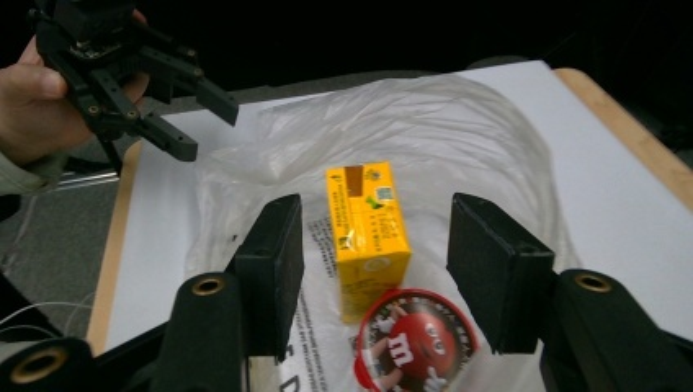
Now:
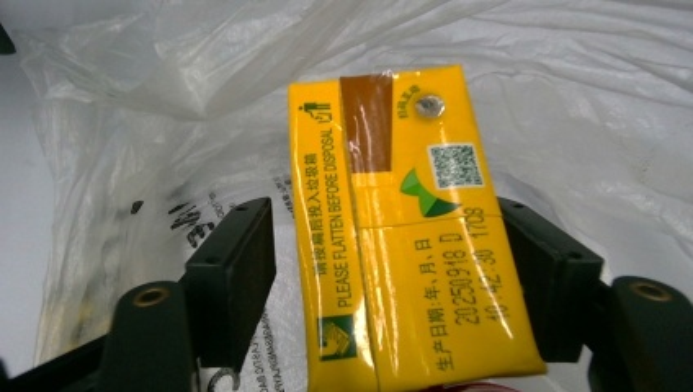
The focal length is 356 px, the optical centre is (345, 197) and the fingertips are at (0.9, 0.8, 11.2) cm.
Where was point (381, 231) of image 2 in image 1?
[359, 213]
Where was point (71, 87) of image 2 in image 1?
[214, 175]
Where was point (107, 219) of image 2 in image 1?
[222, 242]
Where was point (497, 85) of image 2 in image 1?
[419, 166]
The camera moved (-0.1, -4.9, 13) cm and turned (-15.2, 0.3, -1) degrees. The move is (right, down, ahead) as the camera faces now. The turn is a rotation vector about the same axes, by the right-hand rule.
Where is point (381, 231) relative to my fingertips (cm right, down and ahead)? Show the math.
Match in image 1: (359, 213)
Lens distortion: small
Corrected for the turn = (359, 213) rotated by (15.2, -0.3, 1) degrees = (358, 117)
Parallax in y = 117 - 231 = -114 px
Pixels from centre = 117 - 197 = -80 px
Depth = (focal length * move down - pixels from centre * move ahead) / parallax = (356 * (-4.9) - (-80) * 13) / (-114) = (-1744.4 - (-1040)) / (-114) = -704.4 / (-114) = 6.2 cm
Right of the camera = (x - centre x) * depth / focal length = (381 - 345) * 6.2 / 356 = 0.6 cm
Down from the camera = (y - centre y) * depth / focal length = (231 - 197) * 6.2 / 356 = 0.6 cm
From the fingertips = (right, down, depth) - fingertips = (0.6, 0.6, 6.2) - (0.9, 0.8, 11.2) = (-0.3, -0.2, -5.0) cm
Between the fingers? maybe
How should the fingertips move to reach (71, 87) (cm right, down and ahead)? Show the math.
Match in image 1: (214, 175)
Lens distortion: small
Corrected for the turn = (214, 175) rotated by (15.2, -0.3, 1) degrees = (206, 74)
Parallax in x = 206 - 71 = 135 px
Pixels from centre = 206 - 345 = -139 px
Depth = (focal length * move right - pixels from centre * move ahead) / parallax = (356 * (-0.1) - (-139) * 13) / 135 = (-35.6 - (-1807)) / 135 = 1771.4 / 135 = 13.1 cm
Right of the camera = (x - centre x) * depth / focal length = (71 - 345) * 13.1 / 356 = -10.1 cm
Down from the camera = (y - centre y) * depth / focal length = (87 - 197) * 13.1 / 356 = -4.0 cm
From the fingertips = (right, down, depth) - fingertips = (-10.1, -4.0, 13.1) - (0.9, 0.8, 11.2) = (-11.0, -4.8, 1.9) cm
Between the fingers? no
